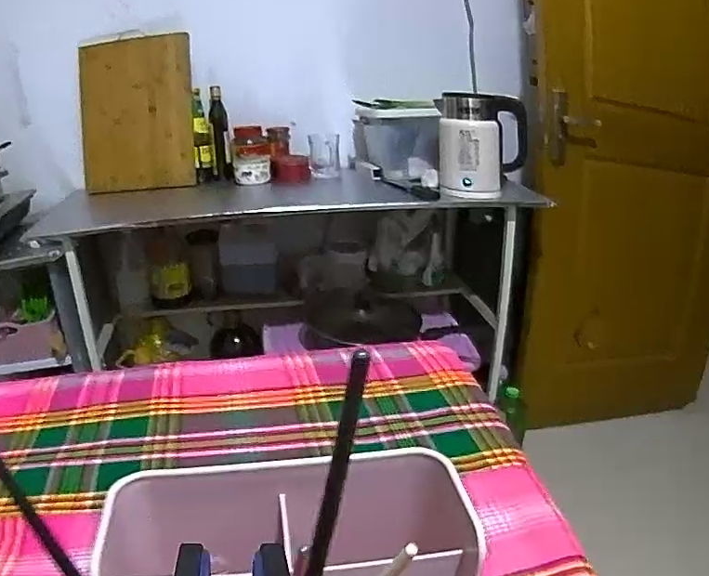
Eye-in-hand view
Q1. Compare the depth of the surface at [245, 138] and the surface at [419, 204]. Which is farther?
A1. surface at [245, 138]

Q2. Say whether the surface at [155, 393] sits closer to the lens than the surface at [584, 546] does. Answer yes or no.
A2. Yes

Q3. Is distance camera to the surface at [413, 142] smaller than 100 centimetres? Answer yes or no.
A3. No

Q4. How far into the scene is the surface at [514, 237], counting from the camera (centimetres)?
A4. 134

